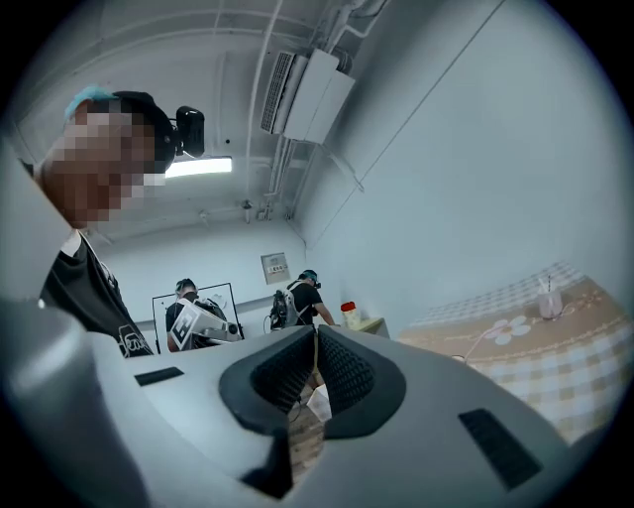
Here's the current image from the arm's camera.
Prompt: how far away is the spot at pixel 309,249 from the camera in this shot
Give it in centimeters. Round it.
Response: 296 cm

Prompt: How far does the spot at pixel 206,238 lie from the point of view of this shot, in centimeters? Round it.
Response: 246 cm

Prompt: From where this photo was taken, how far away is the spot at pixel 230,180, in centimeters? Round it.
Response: 218 cm

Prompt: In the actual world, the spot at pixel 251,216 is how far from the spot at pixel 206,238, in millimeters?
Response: 982 mm

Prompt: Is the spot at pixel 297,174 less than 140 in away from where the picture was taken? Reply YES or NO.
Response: YES

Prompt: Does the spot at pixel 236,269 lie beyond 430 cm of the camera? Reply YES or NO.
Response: NO

